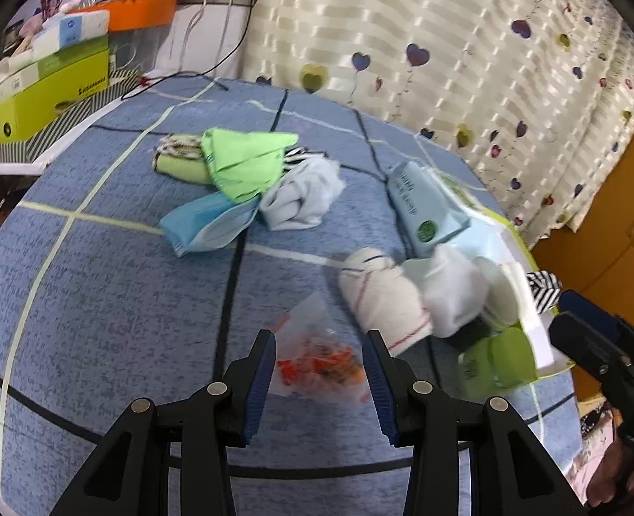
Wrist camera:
**What is the true 3D distance from the surface at (165, 160) to the surface at (220, 72)?
(A) 23.5 centimeters (B) 51.3 centimeters**
B

**The surface at (267, 88) or the surface at (472, 147), which one's closer?
(A) the surface at (472, 147) (B) the surface at (267, 88)**
B

**When you look at this photo, can you tell me which of the two, the surface at (165, 160) or the surface at (220, 72), is positioned farther away from the camera that took it?
(A) the surface at (220, 72) (B) the surface at (165, 160)**
A

**How far does the surface at (366, 152) lie from the point of view of this shot?
(A) 70.1 centimeters (B) 39.8 centimeters**
B

**Does the surface at (108, 200) fall at a range of less than 7 centimeters from the camera?
(A) No (B) Yes**
A

